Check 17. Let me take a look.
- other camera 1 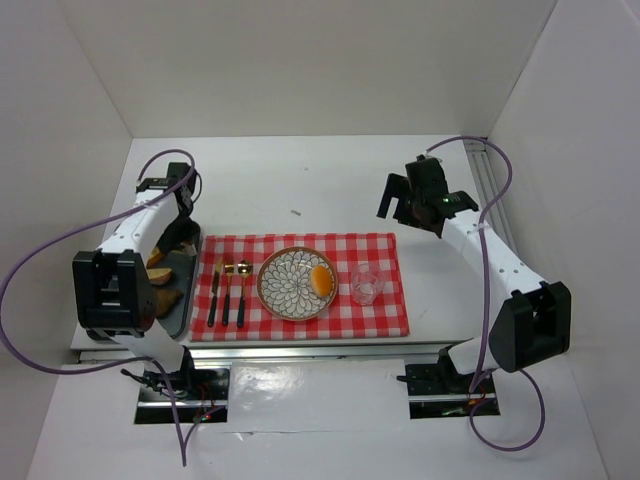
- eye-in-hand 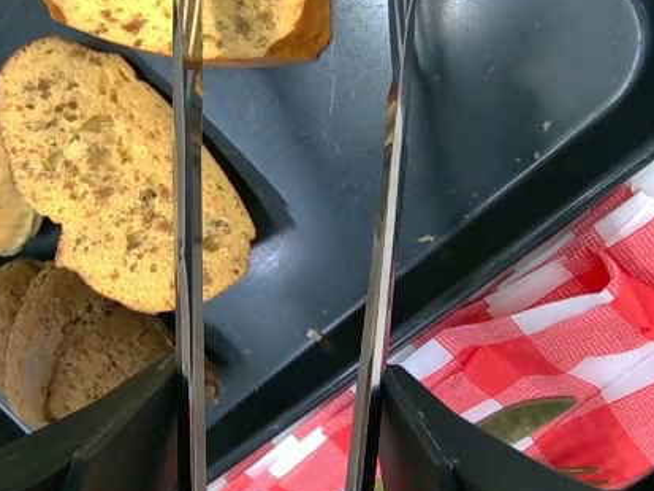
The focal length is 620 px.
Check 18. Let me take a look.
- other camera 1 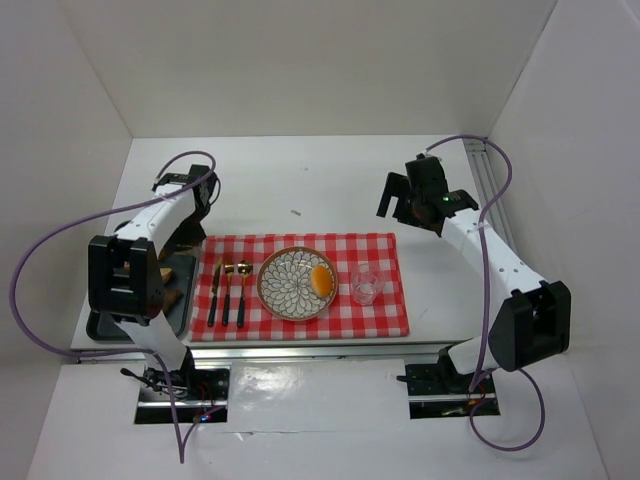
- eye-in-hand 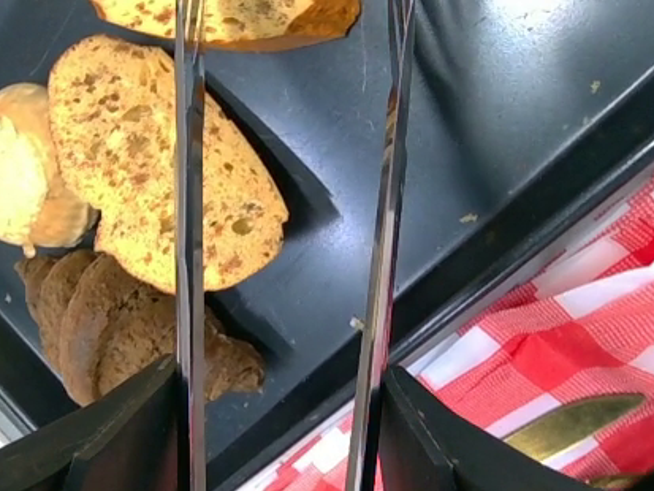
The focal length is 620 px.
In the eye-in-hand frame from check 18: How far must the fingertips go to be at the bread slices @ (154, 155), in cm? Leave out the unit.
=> 11
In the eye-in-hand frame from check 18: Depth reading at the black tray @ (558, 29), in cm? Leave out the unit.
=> 18
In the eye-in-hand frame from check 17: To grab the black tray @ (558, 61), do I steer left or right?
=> right
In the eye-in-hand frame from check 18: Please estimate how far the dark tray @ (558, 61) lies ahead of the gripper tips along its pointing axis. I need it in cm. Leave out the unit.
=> 9
